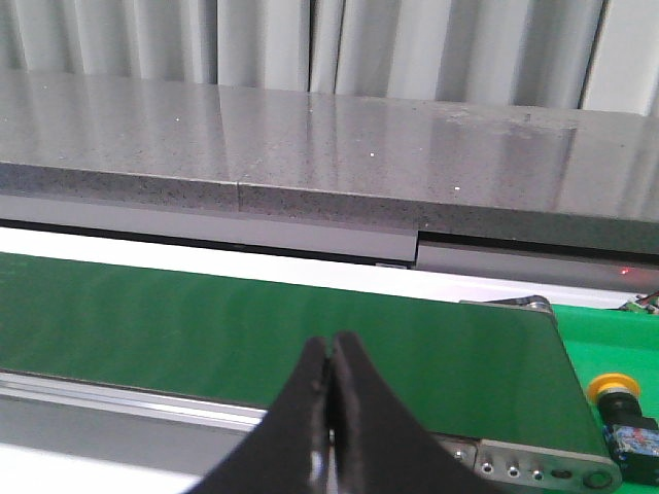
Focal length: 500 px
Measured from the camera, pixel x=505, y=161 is 28.3 inches away.
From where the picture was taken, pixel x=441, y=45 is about 40.4 inches away.
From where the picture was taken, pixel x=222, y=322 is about 15.8 inches away.
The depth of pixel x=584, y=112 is 40.7 inches.
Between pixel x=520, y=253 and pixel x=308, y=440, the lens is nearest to pixel x=308, y=440.
